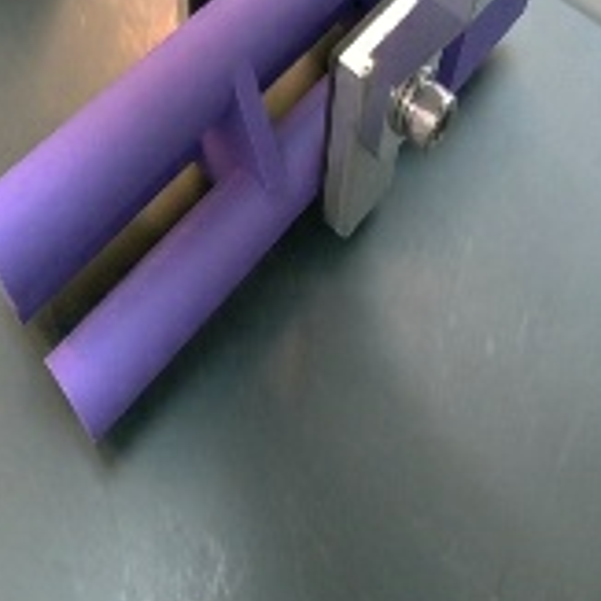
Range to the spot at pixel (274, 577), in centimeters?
Somewhere near 11.3 centimeters.
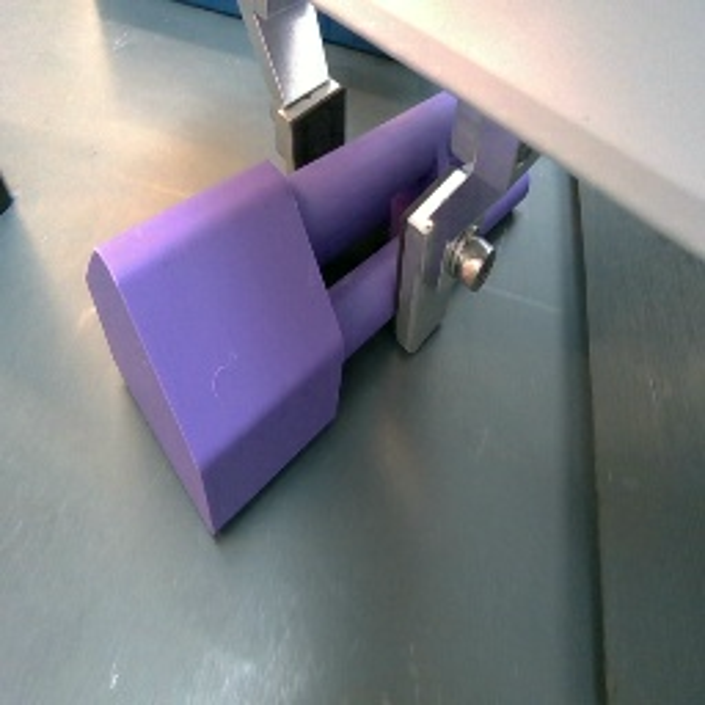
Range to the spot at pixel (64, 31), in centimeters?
Somewhere near 22.6 centimeters.
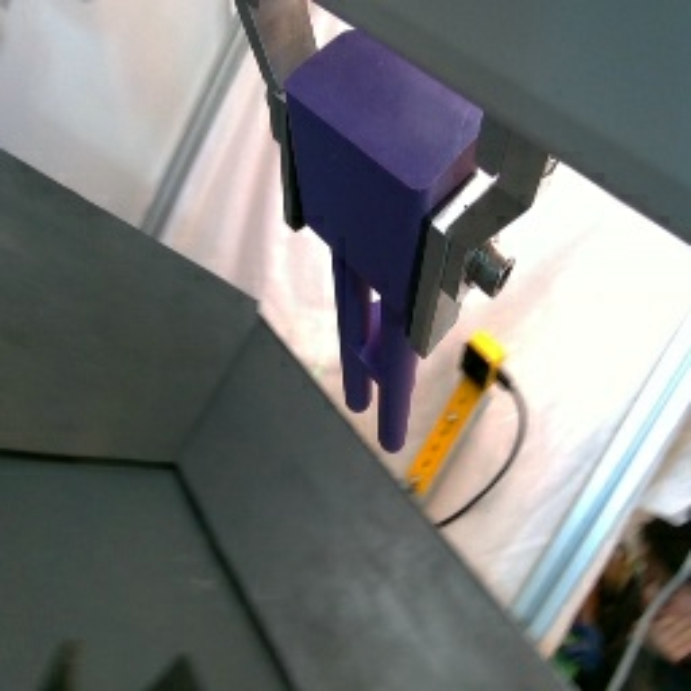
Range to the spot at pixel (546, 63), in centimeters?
Somewhere near 6.8 centimeters.
